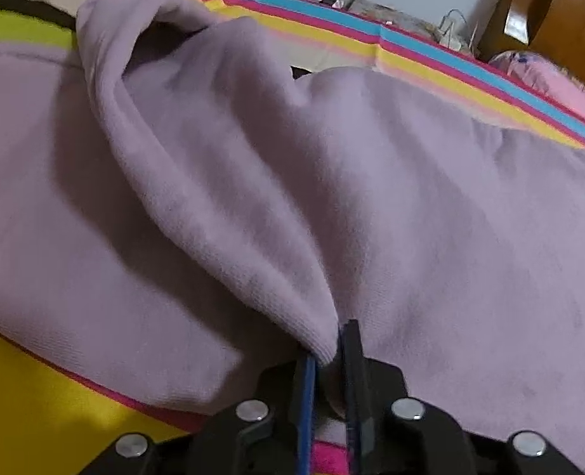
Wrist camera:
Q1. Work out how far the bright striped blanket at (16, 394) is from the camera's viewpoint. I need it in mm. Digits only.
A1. 97

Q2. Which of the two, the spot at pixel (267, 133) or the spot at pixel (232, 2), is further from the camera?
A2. spot at pixel (232, 2)

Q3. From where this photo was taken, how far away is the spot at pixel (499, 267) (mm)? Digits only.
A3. 161

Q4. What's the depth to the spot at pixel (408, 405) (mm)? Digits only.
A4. 77

